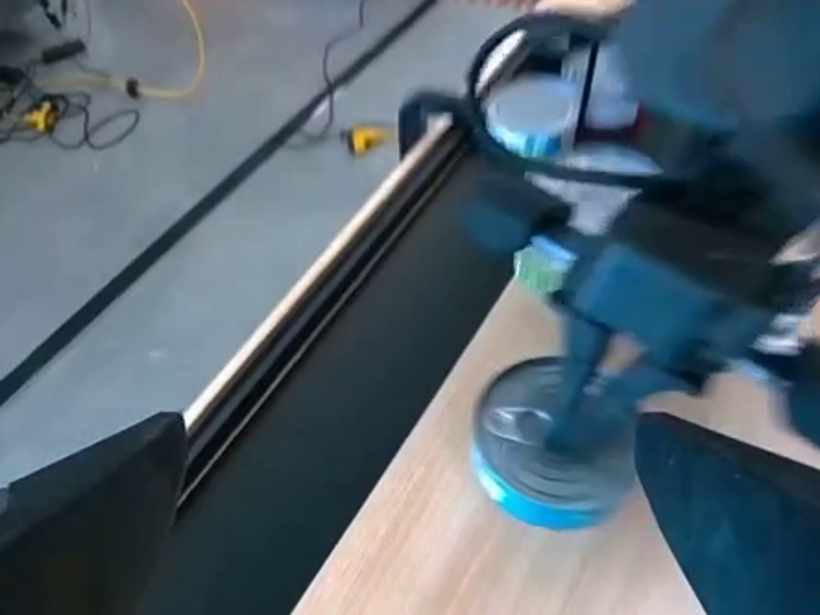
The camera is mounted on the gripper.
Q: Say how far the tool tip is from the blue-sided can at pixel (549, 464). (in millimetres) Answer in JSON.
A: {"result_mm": 207}
